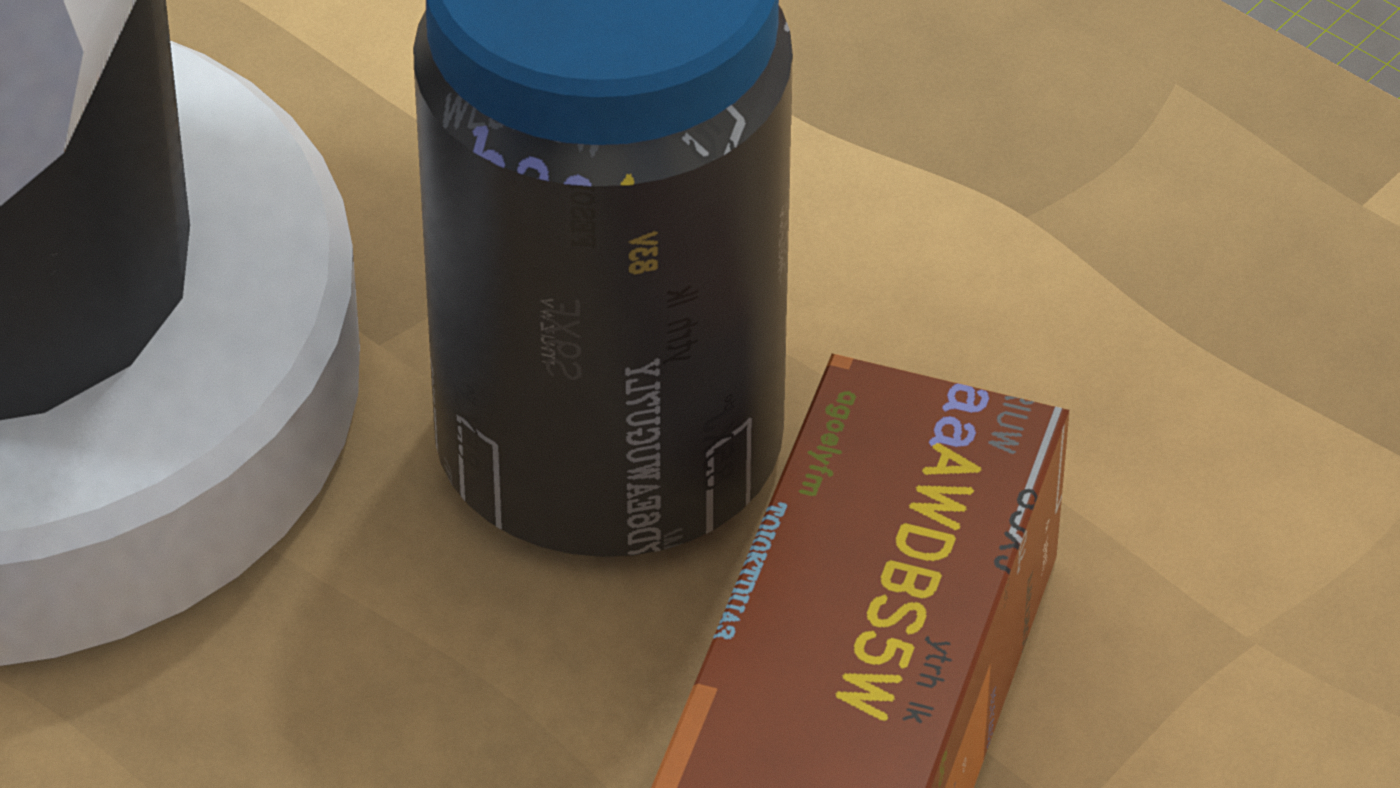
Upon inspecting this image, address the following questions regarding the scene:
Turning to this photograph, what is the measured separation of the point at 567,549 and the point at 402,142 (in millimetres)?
116

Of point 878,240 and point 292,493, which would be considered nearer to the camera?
point 292,493

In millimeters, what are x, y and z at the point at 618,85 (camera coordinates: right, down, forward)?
(-13, -50, 786)

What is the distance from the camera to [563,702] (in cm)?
85.2

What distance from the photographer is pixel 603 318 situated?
821 mm

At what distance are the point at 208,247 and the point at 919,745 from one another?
0.17 meters

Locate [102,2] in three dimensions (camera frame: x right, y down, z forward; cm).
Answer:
(-9.3, -6.1, 74.8)

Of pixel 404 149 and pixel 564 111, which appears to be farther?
pixel 404 149

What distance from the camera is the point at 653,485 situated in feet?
2.80

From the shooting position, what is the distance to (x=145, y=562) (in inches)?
33.32

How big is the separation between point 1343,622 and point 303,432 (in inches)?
7.46

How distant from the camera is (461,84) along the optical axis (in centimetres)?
79.9

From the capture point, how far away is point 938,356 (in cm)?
90.9

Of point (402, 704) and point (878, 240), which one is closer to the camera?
point (402, 704)

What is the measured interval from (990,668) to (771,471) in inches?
2.95

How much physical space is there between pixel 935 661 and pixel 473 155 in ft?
0.38

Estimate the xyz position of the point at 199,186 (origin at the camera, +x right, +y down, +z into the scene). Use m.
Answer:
(-0.092, -0.038, 0.889)

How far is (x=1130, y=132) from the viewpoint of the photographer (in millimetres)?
949

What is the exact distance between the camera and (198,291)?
0.87 meters

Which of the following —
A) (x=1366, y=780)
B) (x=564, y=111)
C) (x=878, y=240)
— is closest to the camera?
(x=564, y=111)

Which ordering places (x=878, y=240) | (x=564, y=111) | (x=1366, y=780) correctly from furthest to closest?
(x=878, y=240)
(x=1366, y=780)
(x=564, y=111)

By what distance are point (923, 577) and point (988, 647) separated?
16mm

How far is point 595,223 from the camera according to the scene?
31.64 inches
